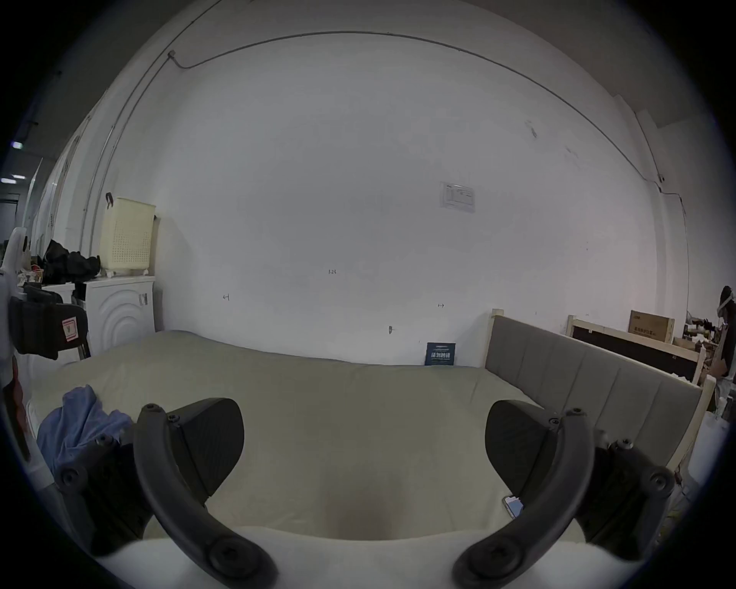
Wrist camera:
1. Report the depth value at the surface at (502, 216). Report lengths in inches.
44.8 inches.
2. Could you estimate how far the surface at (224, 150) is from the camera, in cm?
101.6 centimeters.
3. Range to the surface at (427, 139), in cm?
107.5 centimeters.
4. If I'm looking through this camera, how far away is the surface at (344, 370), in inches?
39.2 inches.
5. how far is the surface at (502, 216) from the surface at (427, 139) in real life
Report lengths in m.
0.663 meters.
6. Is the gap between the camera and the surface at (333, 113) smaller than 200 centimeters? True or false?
True.
